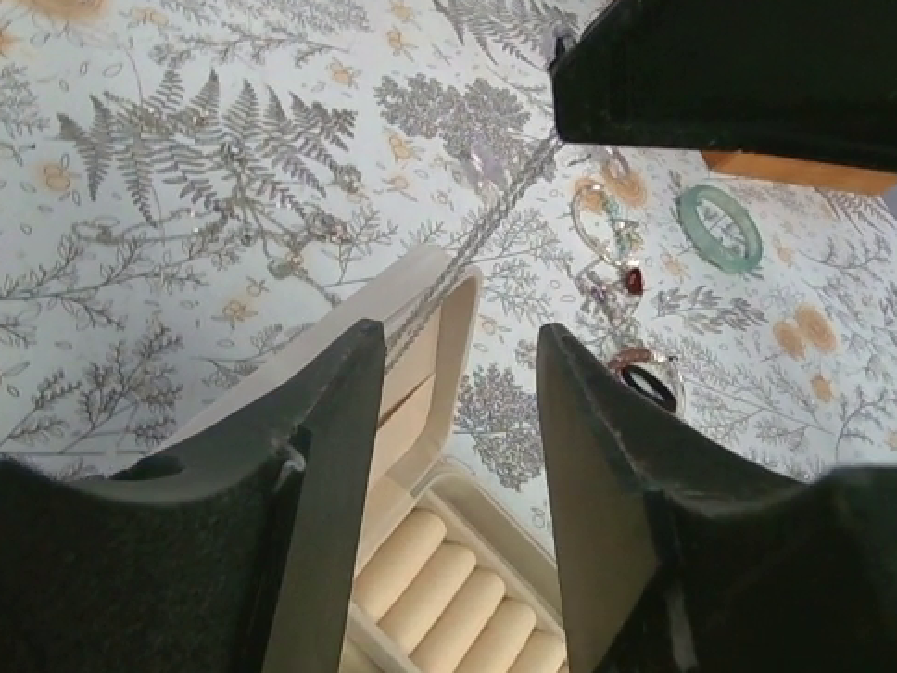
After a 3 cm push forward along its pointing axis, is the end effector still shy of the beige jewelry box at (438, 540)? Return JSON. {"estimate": false}
